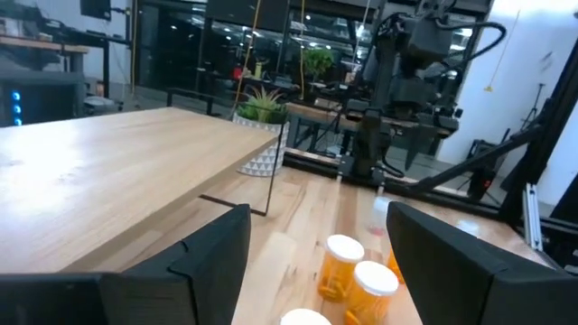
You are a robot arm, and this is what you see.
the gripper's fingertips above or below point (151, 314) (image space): above
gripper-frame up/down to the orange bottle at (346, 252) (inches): 6 down
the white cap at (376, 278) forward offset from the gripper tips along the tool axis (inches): 6
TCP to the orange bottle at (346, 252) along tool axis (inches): 7
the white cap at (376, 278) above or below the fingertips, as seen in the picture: below
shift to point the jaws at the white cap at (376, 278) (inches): 3 to the right, 6 down
